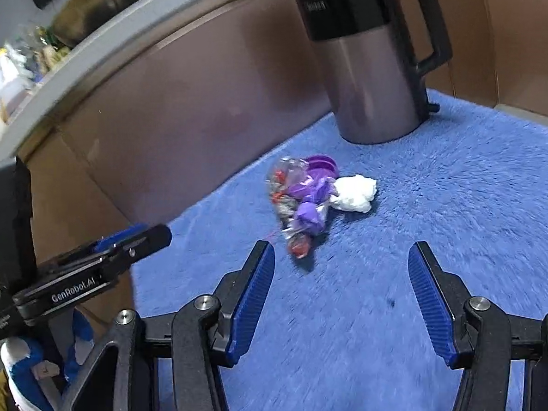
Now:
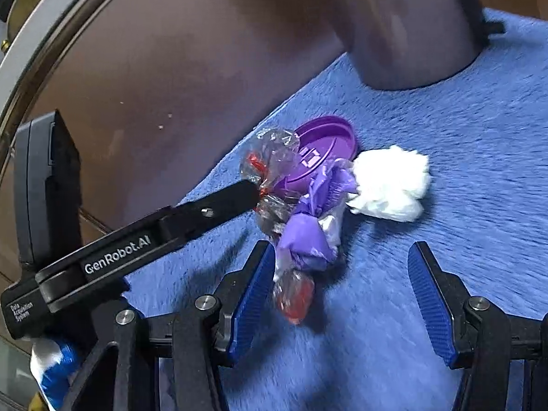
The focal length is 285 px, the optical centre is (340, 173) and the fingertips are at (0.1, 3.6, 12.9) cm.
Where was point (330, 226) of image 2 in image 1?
[322, 210]
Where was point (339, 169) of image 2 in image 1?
[328, 182]
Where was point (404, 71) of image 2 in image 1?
[370, 131]
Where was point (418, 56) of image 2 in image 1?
[380, 122]
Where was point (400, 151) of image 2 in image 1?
[362, 177]
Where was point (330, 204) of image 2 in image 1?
[323, 199]
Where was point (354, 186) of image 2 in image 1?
[335, 191]
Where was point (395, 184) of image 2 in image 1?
[358, 192]
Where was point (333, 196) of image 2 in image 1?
[325, 195]
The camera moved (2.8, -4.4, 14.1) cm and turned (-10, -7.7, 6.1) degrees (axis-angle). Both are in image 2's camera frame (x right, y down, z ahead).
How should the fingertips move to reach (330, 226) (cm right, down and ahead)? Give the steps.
Match in image 1: (322, 210)
Lens distortion: small
Without the rotation = (322, 210) rotated by (10, 7.7, -6.1) degrees = (362, 160)
Shift in y = 160 - 226 = -66 px
Pixels from centre = 160 - 173 = -13 px
Depth = (focal length × move down - pixels from centre × move ahead) / shift = (285 × (-4.4) - (-13) × 14.1) / (-66) = (-1254 - (-183.3)) / (-66) = -1070.7 / (-66) = 16.2 cm
Right of the camera = (x - centre x) × depth / focal length = (330 - 340) × 16.2 / 285 = -0.6 cm
Down from the camera = (y - centre y) × depth / focal length = (226 - 173) × 16.2 / 285 = 3.0 cm
From the fingertips = (right, down, depth) - fingertips = (-0.6, 3.0, 16.2) - (0.1, 3.6, 12.9) = (-0.7, -0.6, 3.3) cm
Would the fingertips close on that exact spot? no
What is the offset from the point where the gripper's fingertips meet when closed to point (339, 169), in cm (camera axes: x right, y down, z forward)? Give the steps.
Match in image 1: (328, 182)
Lens distortion: small
Without the rotation = (328, 182) rotated by (10, 7.7, -6.1) degrees = (365, 131)
Shift in y = 131 - 169 = -38 px
Pixels from centre = 131 - 173 = -42 px
Depth = (focal length × move down - pixels from centre × move ahead) / shift = (285 × (-4.4) - (-42) × 14.1) / (-38) = (-1254 - (-592.2)) / (-38) = -661.8 / (-38) = 17.4 cm
Right of the camera = (x - centre x) × depth / focal length = (339 - 340) × 17.4 / 285 = -0.1 cm
Down from the camera = (y - centre y) × depth / focal length = (169 - 173) × 17.4 / 285 = -0.2 cm
From the fingertips = (right, down, depth) - fingertips = (-0.1, -0.2, 17.4) - (0.1, 3.6, 12.9) = (-0.2, -3.8, 4.5) cm
Would the fingertips close on that exact spot? no
